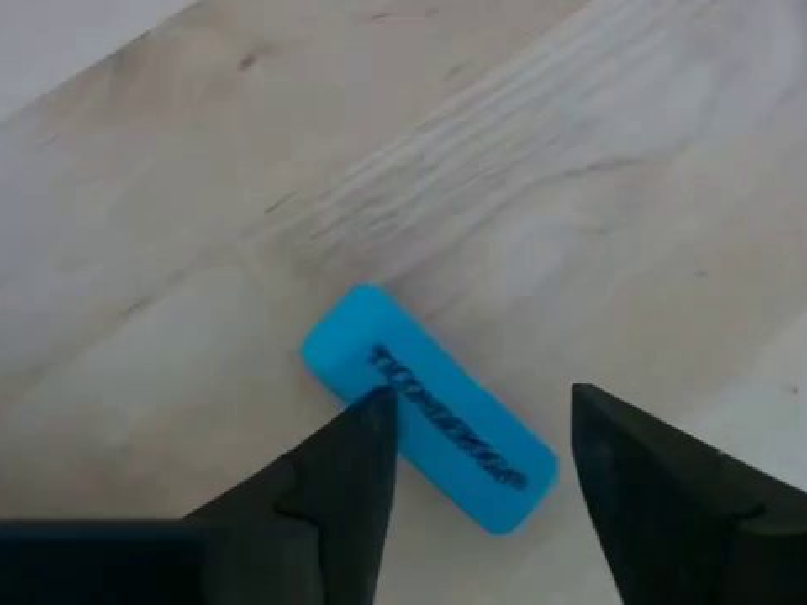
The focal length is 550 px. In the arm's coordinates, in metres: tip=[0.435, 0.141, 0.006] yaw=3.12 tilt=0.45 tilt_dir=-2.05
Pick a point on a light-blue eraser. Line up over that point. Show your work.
Light-blue eraser: pixel (429, 412)
Where the gripper would land: (480, 402)
Error right in the image ≈ -0.011 m
Error up in the image ≈ 0.000 m
Image right, in the arm's axes = (cos(yaw), sin(yaw)) = (cos(3.12), sin(3.12)) = (-1.000, 0.022)
Image up, in the arm's axes = (-sin(yaw), cos(yaw)) = (-0.022, -1.000)
Move = error right × image right + error up × image up = -0.011 × (-1.000, 0.022) + 0.000 × (-0.022, -1.000) = (0.011, 0.000) m
New position = tip + move = (0.435, 0.141) + (0.011, 0.000) = (0.446, 0.141) m
Distance to move = √(0.011² + 0.000²) = 0.011 m
Already lined up (within 0.02 m)? 0.011 < 0.02, so yes
